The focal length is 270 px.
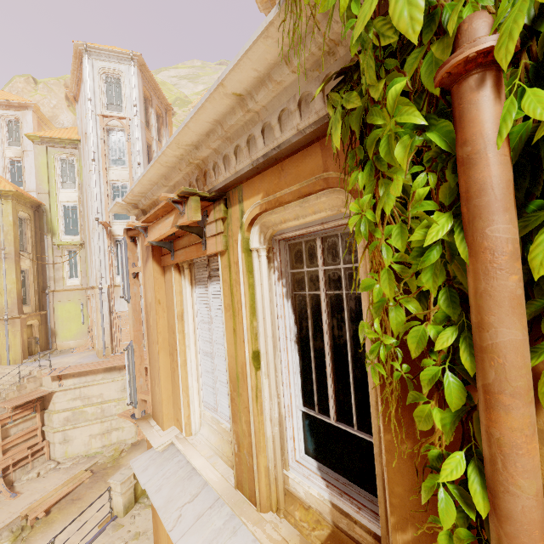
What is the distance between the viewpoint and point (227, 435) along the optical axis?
13.9ft

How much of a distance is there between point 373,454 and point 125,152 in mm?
22771

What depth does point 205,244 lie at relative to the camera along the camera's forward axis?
149 inches

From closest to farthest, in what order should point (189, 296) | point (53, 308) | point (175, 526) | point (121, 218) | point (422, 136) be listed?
point (422, 136) < point (175, 526) < point (189, 296) < point (121, 218) < point (53, 308)

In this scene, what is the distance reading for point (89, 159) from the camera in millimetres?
18141

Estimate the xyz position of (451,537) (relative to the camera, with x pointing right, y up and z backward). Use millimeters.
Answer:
(773, -1142, -1169)

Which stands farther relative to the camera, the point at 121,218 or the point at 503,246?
the point at 121,218

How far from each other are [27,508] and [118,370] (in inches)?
256

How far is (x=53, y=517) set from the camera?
1209 centimetres

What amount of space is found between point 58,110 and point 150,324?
159 feet

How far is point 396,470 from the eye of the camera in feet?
5.02

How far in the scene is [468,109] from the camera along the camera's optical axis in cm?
98

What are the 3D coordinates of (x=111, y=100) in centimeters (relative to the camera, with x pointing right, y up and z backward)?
(-1134, 1212, -1925)

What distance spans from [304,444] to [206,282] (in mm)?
2758

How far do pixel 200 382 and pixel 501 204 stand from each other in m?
4.98

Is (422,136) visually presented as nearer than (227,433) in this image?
Yes

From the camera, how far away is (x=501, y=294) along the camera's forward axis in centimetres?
94

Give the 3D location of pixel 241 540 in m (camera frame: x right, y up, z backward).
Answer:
(-0.35, -3.10, -3.14)

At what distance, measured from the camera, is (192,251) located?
4.15 meters

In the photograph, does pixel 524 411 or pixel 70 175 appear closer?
pixel 524 411

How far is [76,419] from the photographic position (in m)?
15.5

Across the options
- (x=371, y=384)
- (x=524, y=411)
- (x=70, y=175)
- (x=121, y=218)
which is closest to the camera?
(x=524, y=411)

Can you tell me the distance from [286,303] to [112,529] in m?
10.5
